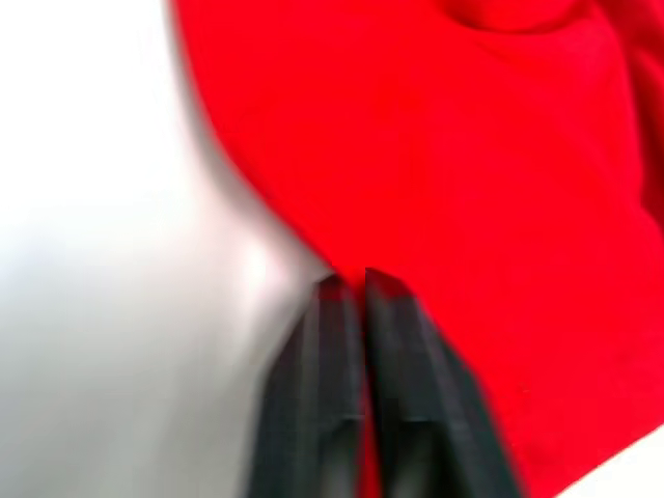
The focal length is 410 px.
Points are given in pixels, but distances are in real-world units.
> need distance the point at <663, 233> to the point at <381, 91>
101mm
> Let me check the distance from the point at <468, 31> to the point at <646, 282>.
102mm
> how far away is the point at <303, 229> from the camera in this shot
97mm
